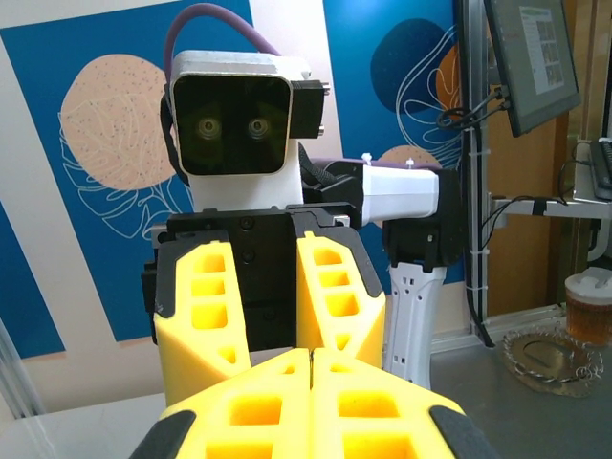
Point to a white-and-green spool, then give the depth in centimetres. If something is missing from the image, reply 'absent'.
absent

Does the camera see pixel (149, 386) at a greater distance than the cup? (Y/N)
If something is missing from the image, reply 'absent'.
Y

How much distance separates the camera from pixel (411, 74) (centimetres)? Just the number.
67.6

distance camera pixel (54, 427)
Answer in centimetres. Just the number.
77.5

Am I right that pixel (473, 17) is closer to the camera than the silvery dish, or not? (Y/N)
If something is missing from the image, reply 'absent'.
Y

